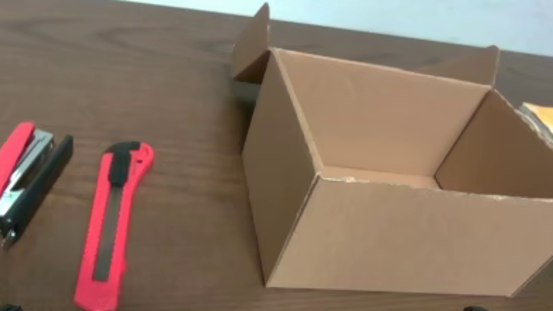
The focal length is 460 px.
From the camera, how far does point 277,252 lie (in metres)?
0.27

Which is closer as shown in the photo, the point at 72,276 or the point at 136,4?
the point at 72,276

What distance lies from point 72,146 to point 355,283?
0.23m

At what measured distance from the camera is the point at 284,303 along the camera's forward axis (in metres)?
0.28

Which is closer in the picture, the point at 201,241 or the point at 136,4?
the point at 201,241

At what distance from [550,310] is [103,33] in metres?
0.48

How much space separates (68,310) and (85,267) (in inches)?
1.03

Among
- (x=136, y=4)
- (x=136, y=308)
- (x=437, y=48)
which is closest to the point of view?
(x=136, y=308)

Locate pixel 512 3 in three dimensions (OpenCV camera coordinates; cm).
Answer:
(36.2, -23.4, 74.5)

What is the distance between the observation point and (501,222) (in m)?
0.28

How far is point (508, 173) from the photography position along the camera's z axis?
372 millimetres

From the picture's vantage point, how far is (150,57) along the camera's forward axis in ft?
1.55

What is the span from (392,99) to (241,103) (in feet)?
0.48

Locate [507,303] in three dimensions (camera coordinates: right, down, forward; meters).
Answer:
(0.166, 0.107, 0.341)

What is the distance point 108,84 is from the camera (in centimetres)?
41.2

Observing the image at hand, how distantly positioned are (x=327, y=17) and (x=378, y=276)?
0.46 meters

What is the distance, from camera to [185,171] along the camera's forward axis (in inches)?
13.85

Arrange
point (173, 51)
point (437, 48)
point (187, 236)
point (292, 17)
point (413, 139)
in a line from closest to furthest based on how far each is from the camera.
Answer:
point (187, 236) → point (413, 139) → point (173, 51) → point (292, 17) → point (437, 48)

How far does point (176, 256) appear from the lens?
286 millimetres

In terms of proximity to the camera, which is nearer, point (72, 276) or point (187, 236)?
point (72, 276)

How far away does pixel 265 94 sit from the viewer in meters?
0.34

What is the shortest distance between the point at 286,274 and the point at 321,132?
0.471ft

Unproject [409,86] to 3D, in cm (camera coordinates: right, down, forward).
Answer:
(10.3, -5.4, 37.2)
